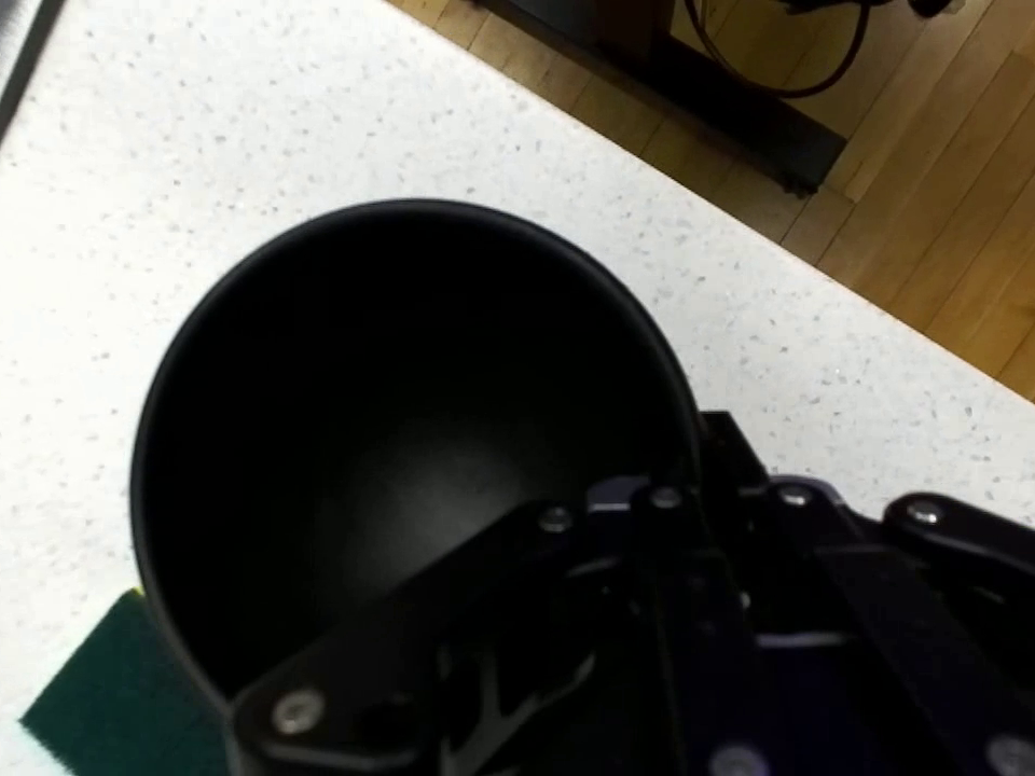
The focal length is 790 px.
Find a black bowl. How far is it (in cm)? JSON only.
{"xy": [418, 375], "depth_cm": 19.9}
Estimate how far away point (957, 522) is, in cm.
11.7
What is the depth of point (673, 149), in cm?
115.1
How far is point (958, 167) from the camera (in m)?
1.12
